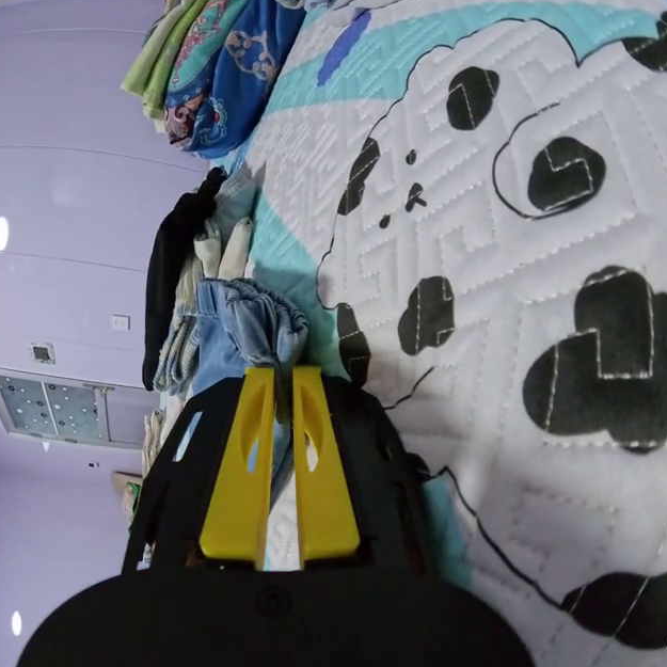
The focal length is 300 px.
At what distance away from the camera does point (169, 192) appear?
1.044 m

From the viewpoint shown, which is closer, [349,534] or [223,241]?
[349,534]

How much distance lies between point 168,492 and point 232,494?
1.7 cm

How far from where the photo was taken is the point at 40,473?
66.69 inches

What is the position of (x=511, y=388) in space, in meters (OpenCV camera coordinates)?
(0.041, 0.011, 0.063)

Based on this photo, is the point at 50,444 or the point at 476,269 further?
the point at 50,444

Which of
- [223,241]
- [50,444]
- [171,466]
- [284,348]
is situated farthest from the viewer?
[50,444]

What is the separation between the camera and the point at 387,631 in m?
0.036

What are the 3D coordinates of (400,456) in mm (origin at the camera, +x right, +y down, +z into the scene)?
(20, 34, 80)

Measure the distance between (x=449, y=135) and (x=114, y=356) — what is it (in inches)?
70.96

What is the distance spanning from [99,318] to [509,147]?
1669mm

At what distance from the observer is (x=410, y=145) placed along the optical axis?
0.335ft

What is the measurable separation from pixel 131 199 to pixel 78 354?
0.937 metres

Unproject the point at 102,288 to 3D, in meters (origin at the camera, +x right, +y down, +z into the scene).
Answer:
(-1.067, -0.246, 1.147)

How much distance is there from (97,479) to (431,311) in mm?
3174

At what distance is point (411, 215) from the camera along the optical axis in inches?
3.93

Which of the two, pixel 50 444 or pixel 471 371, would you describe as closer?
pixel 471 371

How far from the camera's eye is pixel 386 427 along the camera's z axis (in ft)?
0.295

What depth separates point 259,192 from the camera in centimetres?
27.7

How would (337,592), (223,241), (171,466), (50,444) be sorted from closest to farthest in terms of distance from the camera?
1. (337,592)
2. (171,466)
3. (223,241)
4. (50,444)

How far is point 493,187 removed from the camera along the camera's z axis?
74 mm

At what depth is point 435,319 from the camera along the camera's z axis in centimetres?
8.6

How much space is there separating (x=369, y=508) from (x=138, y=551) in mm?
55
